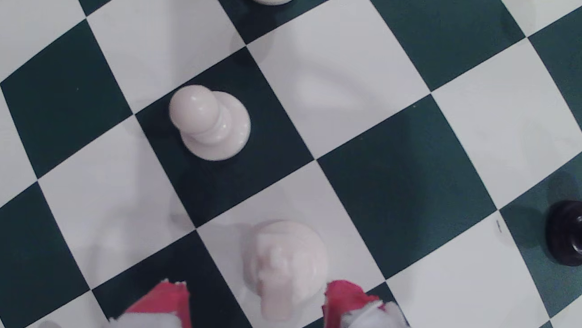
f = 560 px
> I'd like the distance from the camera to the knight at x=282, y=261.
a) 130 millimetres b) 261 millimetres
a
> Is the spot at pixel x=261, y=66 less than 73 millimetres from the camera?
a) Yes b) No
b
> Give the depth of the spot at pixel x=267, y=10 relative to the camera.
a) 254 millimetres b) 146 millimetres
b
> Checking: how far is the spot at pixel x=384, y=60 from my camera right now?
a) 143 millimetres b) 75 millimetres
a
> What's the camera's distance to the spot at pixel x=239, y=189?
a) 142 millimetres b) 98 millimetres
a
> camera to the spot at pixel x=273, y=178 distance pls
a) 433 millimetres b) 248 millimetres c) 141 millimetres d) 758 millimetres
c
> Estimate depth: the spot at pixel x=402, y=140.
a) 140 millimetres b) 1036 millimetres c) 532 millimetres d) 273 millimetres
a
